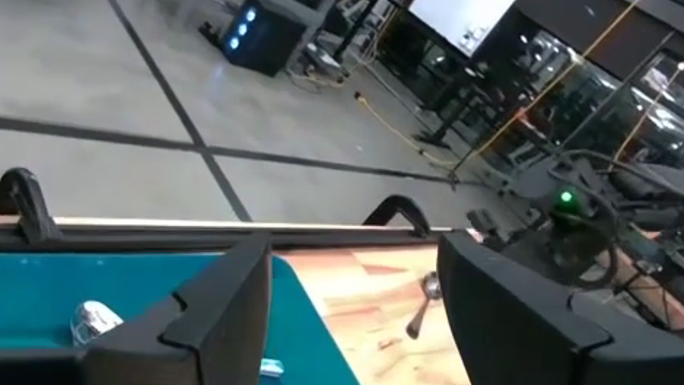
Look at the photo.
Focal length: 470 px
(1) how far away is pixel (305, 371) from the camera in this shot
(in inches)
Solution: 15.7in.
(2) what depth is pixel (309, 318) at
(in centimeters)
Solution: 41.3cm.
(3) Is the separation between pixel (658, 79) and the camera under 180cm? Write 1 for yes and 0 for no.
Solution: 0
